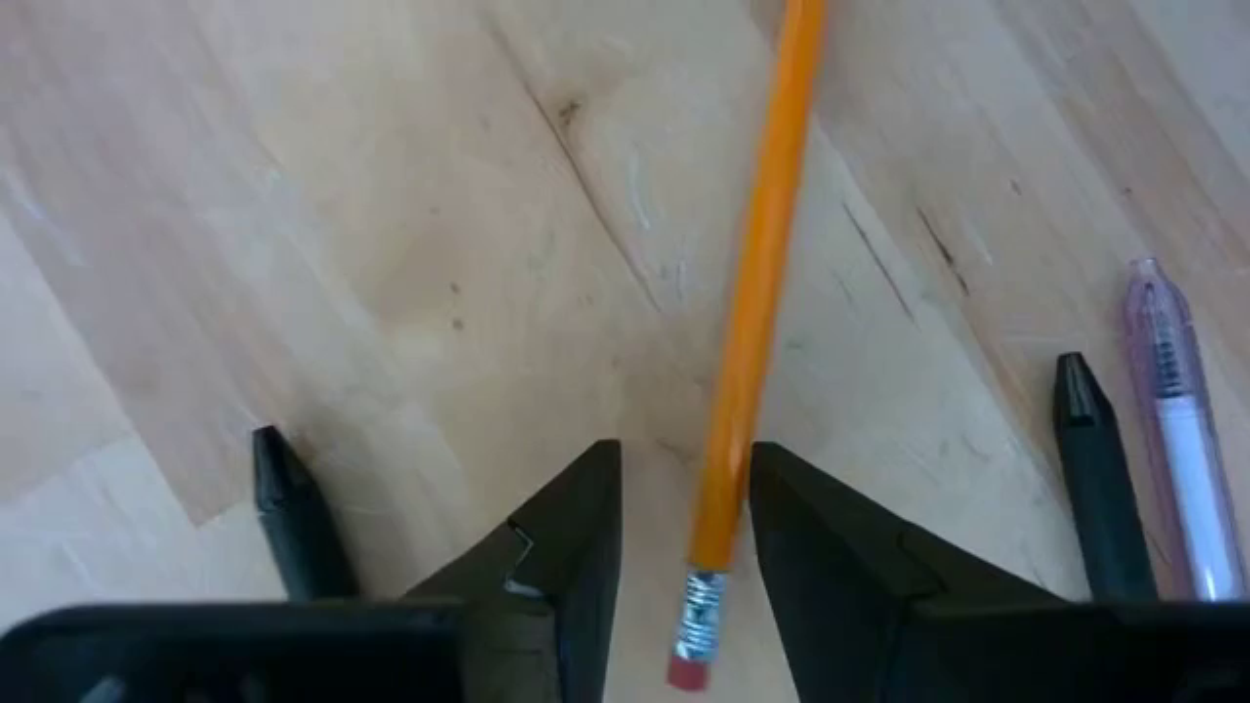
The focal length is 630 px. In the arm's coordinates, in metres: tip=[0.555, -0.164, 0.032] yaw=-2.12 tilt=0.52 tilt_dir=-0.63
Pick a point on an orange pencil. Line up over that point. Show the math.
Orange pencil: at (762, 266)
Going straight down, the gripper lands at: (686, 467)
Offset right in the image ≈ 0.012 m
Offset up in the image ≈ 0.034 m
Image right, in the arm's axes = (cos(yaw), sin(yaw)) = (cos(-2.12), sin(-2.12)) = (-0.522, -0.853)
Image up, in the arm's axes = (-sin(yaw), cos(yaw)) = (0.853, -0.522)
Move = offset right × image right + offset up × image up = 0.012 × (-0.522, -0.853) + 0.034 × (0.853, -0.522) = (0.023, -0.028) m
Goal = tip + move = (0.555, -0.164) + (0.023, -0.028) = (0.578, -0.192) m
Distance to move = √(0.023² + (-0.028)²) = 0.036 m
Lined up to begin with (within 0.02 m)? 0.036 ≥ 0.02, so no
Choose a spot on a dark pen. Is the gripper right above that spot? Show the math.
Dark pen: at (297, 520)
Going straight down, the gripper lands at: (686, 467)
Offset right in the image ≈ -0.064 m
Offset up in the image ≈ -0.007 m
Image right, in the arm's axes = (cos(yaw), sin(yaw)) = (cos(-2.12), sin(-2.12)) = (-0.522, -0.853)
Image up, in the arm's axes = (-sin(yaw), cos(yaw)) = (0.853, -0.522)
Move = offset right × image right + offset up × image up = -0.064 × (-0.522, -0.853) + (-0.007) × (0.853, -0.522) = (0.027, 0.058) m
Goal = tip + move = (0.555, -0.164) + (0.027, 0.058) = (0.582, -0.106) m
Distance to move = √(0.027² + 0.058²) = 0.064 m
Lined up (within 0.02 m)? 0.064 ≥ 0.02, so no
